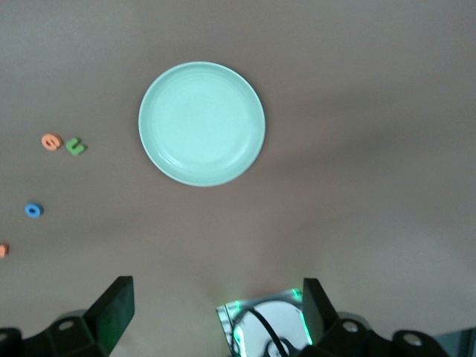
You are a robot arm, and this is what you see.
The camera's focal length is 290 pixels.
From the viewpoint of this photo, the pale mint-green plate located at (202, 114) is 47 centimeters away.
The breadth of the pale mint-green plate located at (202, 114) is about 20 centimeters.
